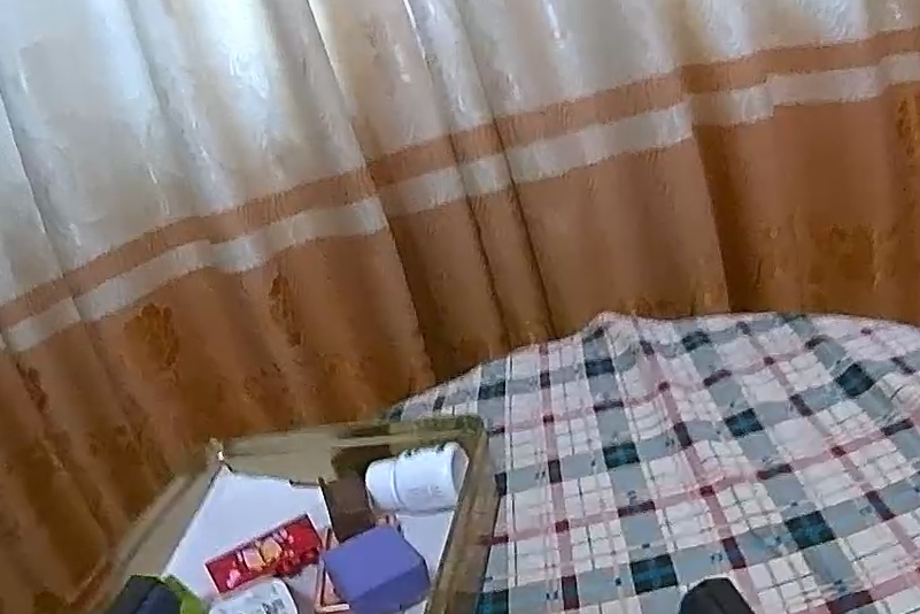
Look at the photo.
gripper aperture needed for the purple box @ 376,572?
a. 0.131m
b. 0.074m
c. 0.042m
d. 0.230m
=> c. 0.042m
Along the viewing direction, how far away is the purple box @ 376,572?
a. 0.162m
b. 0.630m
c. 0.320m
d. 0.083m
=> c. 0.320m
